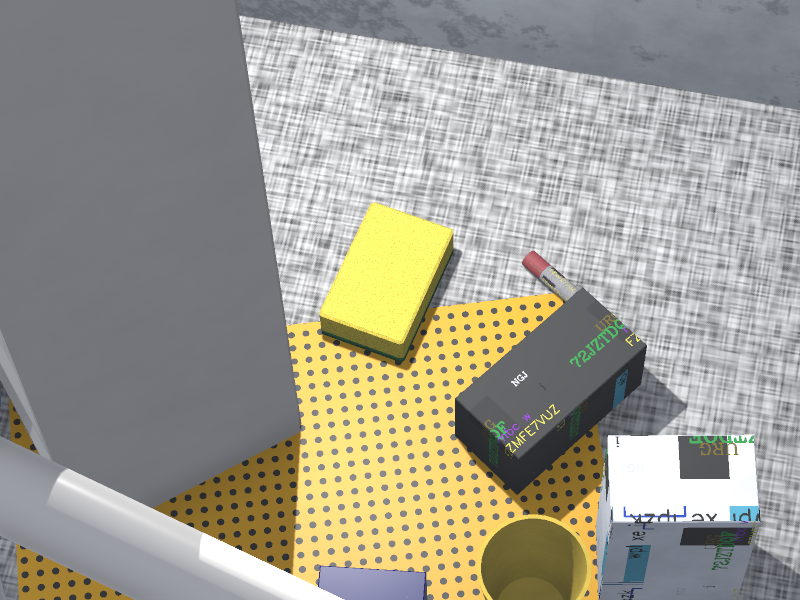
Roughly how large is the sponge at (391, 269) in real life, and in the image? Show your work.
Actual span ≈ 11.1 cm
Edges: (357, 346), (415, 217)
Span in the image = √((415 − 357)² + (346 − 217)²) = 141 px
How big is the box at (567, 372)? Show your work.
Actual span ≈ 14.6 cm
Edges: (476, 455), (622, 324)
Span in the image = √((622 − 476)² + (455 − 324)²) = 196 px
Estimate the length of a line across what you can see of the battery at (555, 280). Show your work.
Actual span ≈ 4.8 cm
Edges: (526, 255), (572, 295)
Span in the image = √((572 − 526)² + (295 − 255)²) = 61 px
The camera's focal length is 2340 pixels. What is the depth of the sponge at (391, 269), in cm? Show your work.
Distance from the camera = focal length × actual span / span in the image = 2340 × 11.1 / 141 = 184.2 cm
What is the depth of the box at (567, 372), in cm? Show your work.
Distance from the camera = focal length × actual span / span in the image = 2340 × 14.6 / 196 = 174.3 cm
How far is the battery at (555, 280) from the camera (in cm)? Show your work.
Distance from the camera = focal length × actual span / span in the image = 2340 × 4.8 / 61 = 184.1 cm
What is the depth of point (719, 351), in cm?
178.3
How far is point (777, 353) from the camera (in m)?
1.782
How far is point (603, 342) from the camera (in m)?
1.712
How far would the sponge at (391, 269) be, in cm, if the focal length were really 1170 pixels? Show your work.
Distance from the camera = focal length × actual span / span in the image = 1170 × 11.1 / 141 = 92.1 cm
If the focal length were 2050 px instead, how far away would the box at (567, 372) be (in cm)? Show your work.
Distance from the camera = focal length × actual span / span in the image = 2050 × 14.6 / 196 = 152.7 cm
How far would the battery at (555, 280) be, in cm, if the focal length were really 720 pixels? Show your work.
Distance from the camera = focal length × actual span / span in the image = 720 × 4.8 / 61 = 56.7 cm
